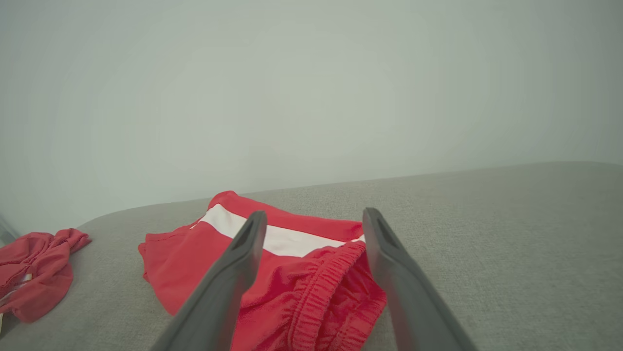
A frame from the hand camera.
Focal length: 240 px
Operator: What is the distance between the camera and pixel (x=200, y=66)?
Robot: ~56.4 cm
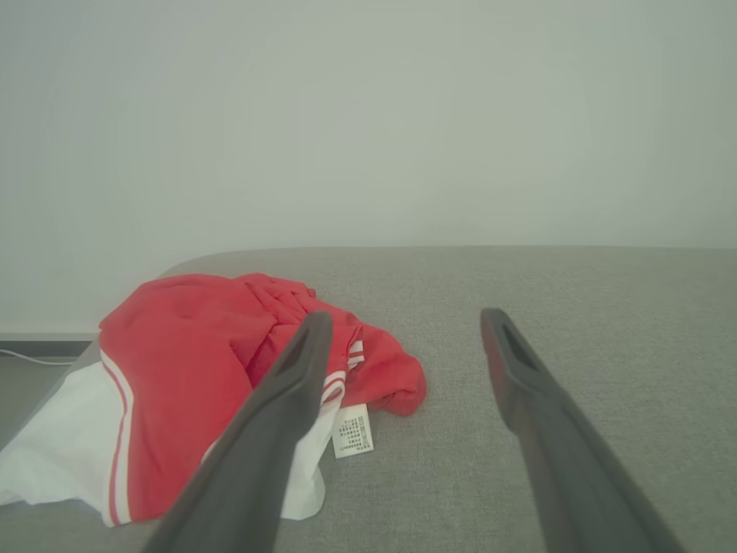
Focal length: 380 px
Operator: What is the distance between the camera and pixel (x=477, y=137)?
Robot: ~62.7 cm
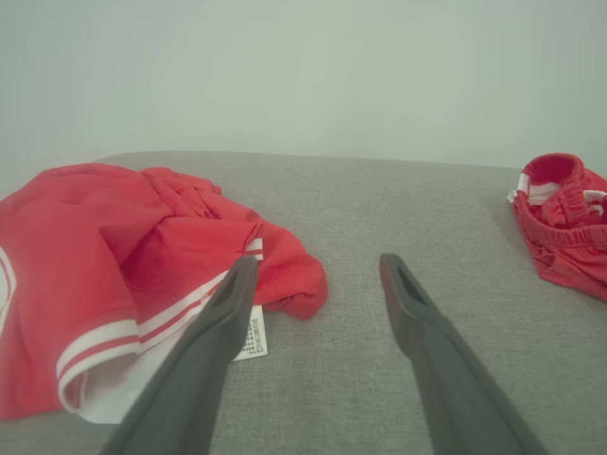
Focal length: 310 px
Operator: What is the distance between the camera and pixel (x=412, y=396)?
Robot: ~17.5 cm
